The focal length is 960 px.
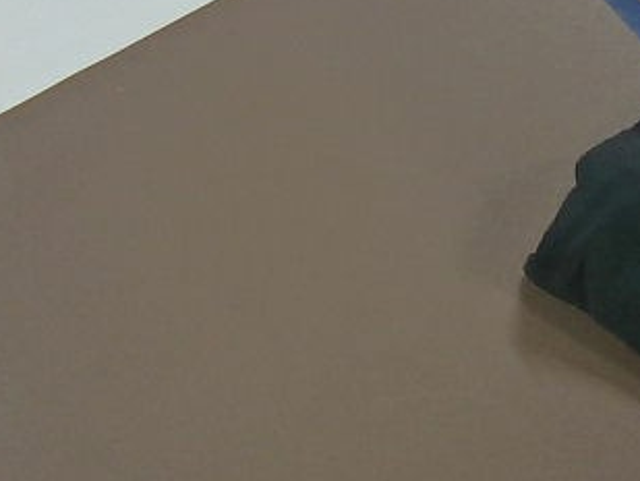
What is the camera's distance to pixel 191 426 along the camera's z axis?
1.039 feet

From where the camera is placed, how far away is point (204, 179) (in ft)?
1.168

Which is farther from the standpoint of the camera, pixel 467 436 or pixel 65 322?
pixel 65 322

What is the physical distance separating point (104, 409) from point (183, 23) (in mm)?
156

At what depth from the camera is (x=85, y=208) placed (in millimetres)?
362

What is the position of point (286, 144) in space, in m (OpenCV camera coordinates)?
(-0.012, -0.035, 0.355)

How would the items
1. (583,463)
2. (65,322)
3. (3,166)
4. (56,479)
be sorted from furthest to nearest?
(3,166) > (65,322) > (56,479) > (583,463)

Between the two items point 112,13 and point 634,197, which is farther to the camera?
point 112,13

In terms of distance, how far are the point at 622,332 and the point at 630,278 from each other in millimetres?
17

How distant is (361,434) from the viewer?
303mm

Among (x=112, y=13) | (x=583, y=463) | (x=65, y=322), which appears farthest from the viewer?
(x=112, y=13)

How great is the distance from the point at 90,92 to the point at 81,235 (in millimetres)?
63

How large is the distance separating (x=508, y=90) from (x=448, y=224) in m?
0.058

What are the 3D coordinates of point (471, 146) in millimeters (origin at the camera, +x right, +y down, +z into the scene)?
(53, -33, 337)

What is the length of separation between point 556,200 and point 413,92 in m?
0.069

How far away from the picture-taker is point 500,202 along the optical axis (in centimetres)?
32.6

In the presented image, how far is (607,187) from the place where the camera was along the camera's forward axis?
0.300 meters

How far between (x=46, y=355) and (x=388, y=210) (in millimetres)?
127

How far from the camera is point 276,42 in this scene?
0.376m

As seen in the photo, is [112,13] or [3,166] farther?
[112,13]

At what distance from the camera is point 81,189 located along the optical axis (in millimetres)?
366

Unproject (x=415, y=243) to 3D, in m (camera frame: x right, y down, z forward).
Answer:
(0.032, 0.001, 0.326)

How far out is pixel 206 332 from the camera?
33.0cm
